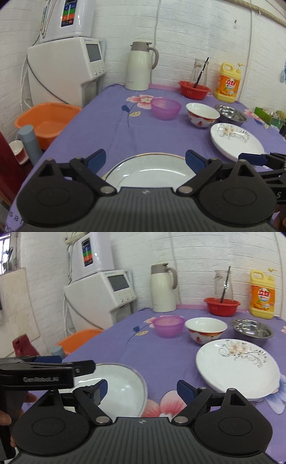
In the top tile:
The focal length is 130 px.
farther item, the purple tablecloth at (114, 128) vs the orange basin at (46, 121):
orange basin
3D distance between the grey-rimmed white plate at (150, 171) and the purple tablecloth at (114, 128) (centimetres):
16.9
the red basket at (194, 91) camera depth (centimetres):
62.4
farthest of the surface at (57, 64) and the grey-rimmed white plate at (150, 171):
surface at (57, 64)
sensor-to-cream thermos jug at (140, 66) distance (centimetres):
62.6
distance between the yellow detergent bottle at (228, 83) and the orange basin at (46, 121) (centimetres):
106.6
nearer to lens (the yellow detergent bottle at (228, 83) / the white appliance at (66, 70)):
white appliance
